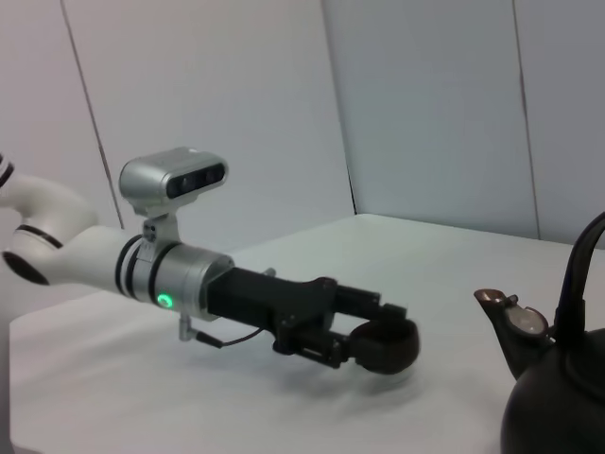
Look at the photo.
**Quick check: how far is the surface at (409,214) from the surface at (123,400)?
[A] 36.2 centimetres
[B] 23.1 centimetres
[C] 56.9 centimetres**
[C]

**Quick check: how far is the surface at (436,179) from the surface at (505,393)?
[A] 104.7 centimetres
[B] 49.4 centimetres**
[B]

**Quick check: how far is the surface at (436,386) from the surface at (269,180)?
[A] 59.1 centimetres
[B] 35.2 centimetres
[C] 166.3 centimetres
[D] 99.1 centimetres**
[A]

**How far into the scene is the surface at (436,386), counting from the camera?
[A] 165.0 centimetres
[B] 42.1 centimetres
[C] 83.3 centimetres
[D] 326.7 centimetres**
[B]

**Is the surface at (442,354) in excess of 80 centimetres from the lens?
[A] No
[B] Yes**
[A]

